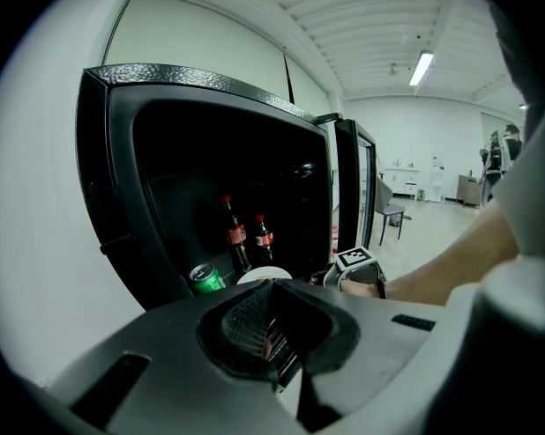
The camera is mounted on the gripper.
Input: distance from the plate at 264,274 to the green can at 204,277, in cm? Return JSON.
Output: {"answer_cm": 18.4}
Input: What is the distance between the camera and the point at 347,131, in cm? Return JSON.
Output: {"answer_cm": 23.1}
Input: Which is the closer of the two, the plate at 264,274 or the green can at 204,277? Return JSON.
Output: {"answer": "green can"}
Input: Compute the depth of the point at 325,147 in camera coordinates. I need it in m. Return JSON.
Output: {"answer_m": 0.267}
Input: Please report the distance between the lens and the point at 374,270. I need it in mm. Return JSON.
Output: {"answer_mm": 199}
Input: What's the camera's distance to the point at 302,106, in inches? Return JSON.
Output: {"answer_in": 58.0}
